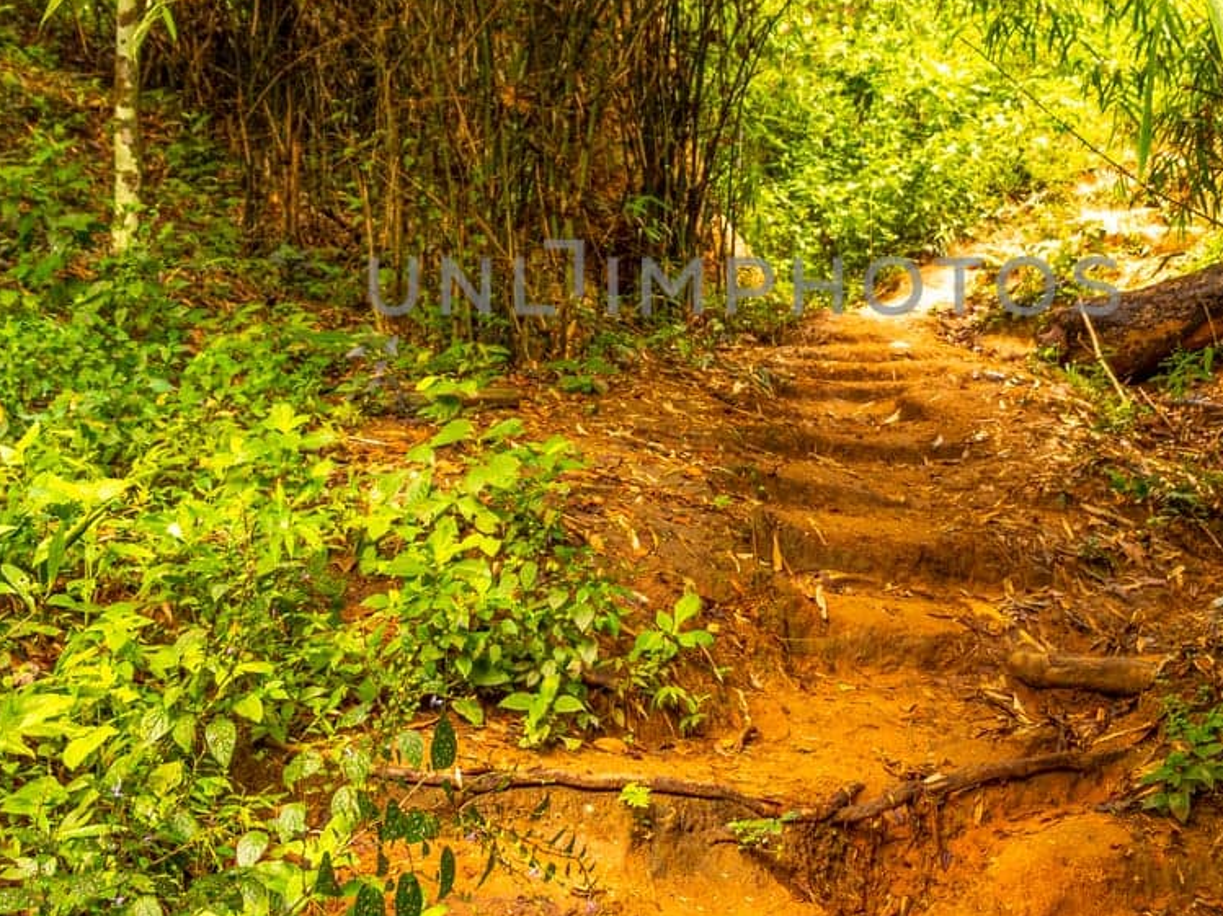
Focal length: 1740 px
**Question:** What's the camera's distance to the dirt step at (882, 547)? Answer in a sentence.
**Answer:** In camera coordinates, the dirt step at (882, 547) has a depth of 15.3ft.

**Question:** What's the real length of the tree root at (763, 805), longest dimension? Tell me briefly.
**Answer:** Physically, the tree root at (763, 805) is about 5.0ft in length.

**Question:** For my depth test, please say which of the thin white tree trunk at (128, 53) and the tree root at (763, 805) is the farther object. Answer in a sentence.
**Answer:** Of the thin white tree trunk at (128, 53) and the tree root at (763, 805), the camera is farther from the thin white tree trunk.

